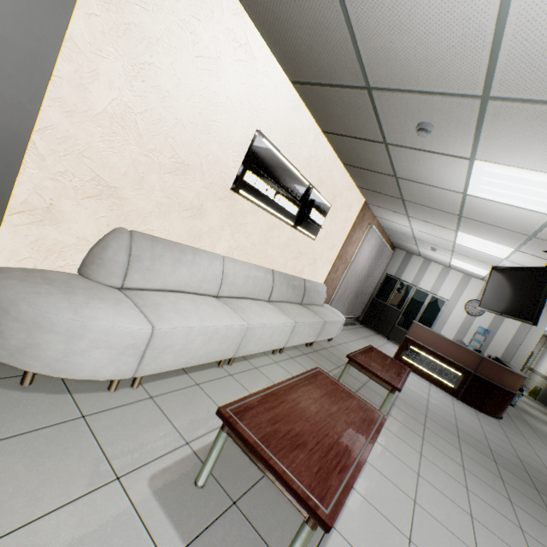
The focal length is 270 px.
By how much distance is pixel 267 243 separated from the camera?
4254mm

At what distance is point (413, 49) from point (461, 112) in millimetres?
773

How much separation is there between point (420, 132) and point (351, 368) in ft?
13.1

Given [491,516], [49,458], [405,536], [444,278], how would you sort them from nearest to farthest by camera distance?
[49,458] → [405,536] → [491,516] → [444,278]

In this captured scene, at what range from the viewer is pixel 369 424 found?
2273mm

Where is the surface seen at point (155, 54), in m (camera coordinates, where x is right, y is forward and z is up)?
(-0.90, 2.09, 1.68)

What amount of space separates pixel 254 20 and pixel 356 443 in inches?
143

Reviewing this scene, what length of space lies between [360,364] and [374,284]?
710 centimetres

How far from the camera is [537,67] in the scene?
1757mm

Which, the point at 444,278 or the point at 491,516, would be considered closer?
the point at 491,516

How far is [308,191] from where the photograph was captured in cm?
429

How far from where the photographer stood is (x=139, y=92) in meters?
2.12

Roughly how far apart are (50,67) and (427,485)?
4.63 metres

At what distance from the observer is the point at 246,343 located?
3197 mm

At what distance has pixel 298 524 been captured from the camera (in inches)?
69.3

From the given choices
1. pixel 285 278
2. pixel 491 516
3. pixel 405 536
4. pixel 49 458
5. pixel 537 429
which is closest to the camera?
pixel 49 458

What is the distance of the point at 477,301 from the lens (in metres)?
9.21

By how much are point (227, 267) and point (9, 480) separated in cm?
250

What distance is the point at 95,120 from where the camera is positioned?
1.99 metres

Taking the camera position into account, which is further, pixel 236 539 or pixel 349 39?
pixel 349 39

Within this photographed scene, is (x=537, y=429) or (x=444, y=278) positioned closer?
(x=537, y=429)

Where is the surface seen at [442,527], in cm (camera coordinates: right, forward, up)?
(142, 231, -214)

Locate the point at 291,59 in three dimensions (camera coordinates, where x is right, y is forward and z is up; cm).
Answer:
(19, 278, 218)
